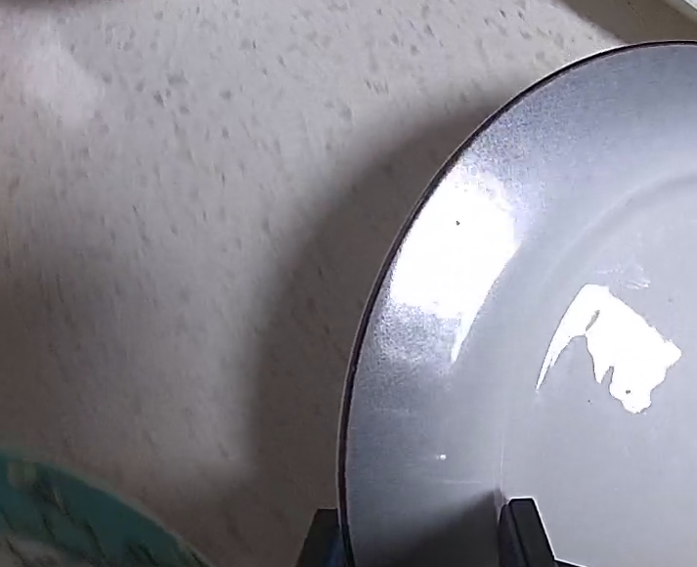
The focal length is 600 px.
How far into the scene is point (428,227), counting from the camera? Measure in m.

About 0.110 m

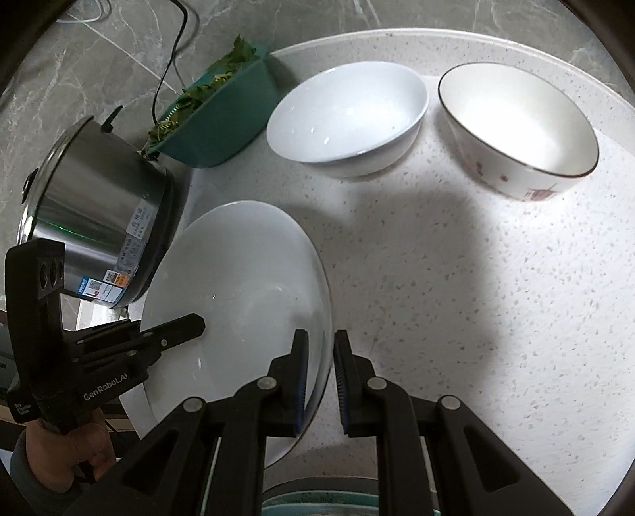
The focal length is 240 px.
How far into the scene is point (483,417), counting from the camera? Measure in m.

About 0.103 m

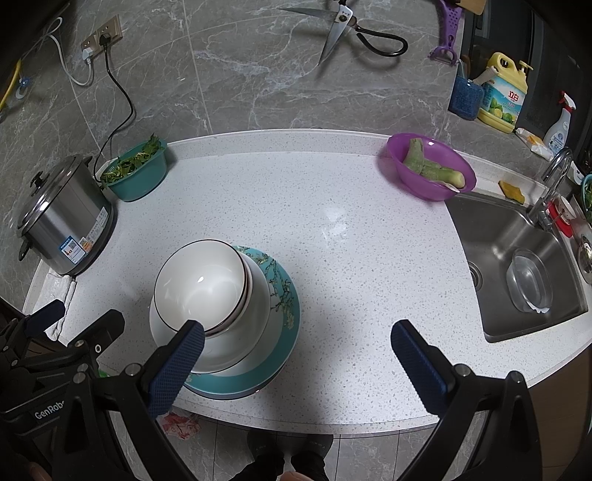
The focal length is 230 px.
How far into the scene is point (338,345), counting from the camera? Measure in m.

About 0.282 m

